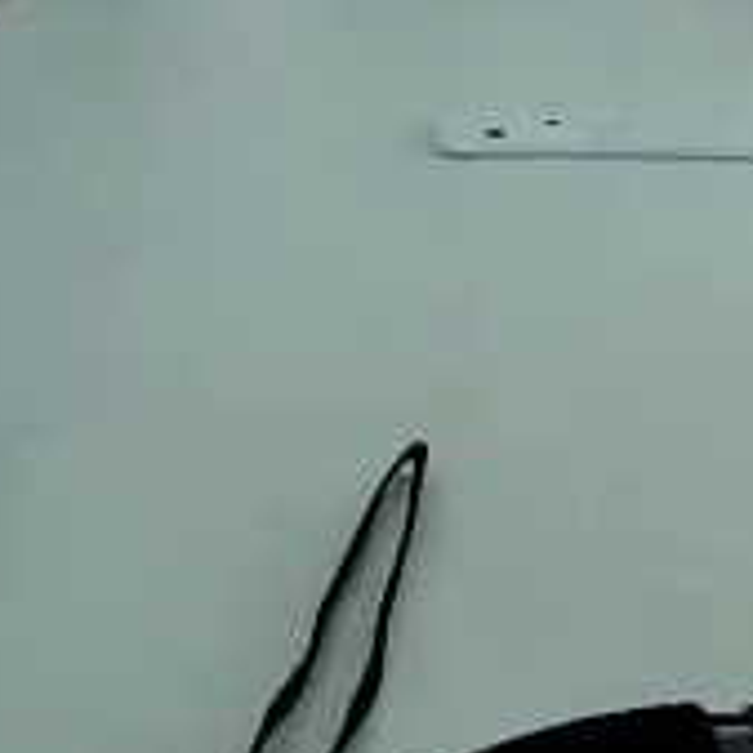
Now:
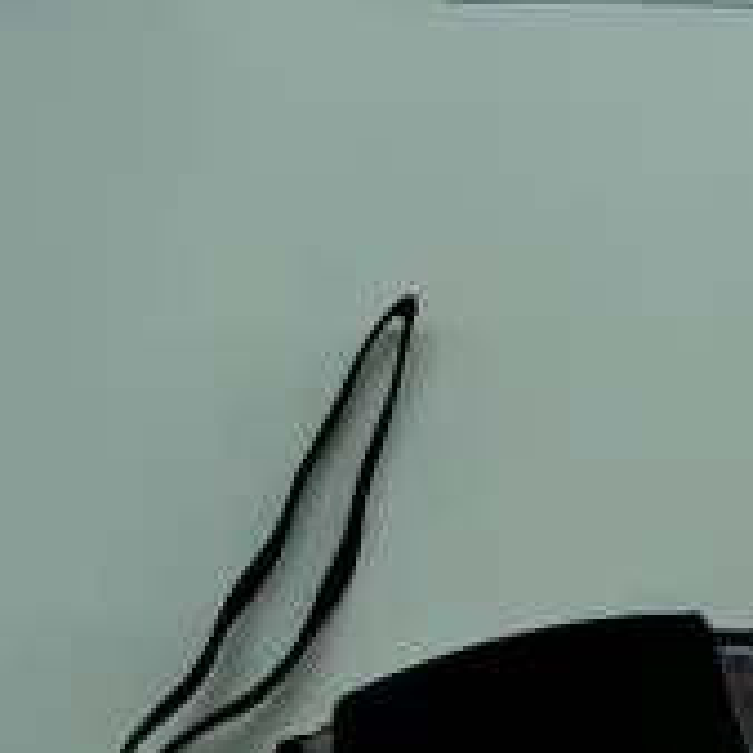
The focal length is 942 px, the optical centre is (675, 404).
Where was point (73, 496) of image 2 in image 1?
[114, 618]
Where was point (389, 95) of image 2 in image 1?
[391, 250]
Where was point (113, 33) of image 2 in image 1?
[124, 176]
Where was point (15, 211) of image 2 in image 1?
[41, 346]
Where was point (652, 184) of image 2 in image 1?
[637, 338]
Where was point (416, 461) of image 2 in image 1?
[432, 593]
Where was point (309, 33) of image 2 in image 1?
[312, 186]
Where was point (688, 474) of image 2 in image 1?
[678, 603]
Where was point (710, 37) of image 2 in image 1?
[687, 193]
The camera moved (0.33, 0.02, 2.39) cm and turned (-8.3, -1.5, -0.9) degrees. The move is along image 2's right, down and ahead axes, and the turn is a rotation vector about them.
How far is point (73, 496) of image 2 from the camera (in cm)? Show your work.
Match in image 1: (114, 618)
Lens distortion: too large to triangulate
Estimated depth ≈ 17.4 cm
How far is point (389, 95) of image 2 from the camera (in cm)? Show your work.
Match in image 1: (391, 250)
Lens distortion: too large to triangulate
Estimated depth ≈ 30.9 cm
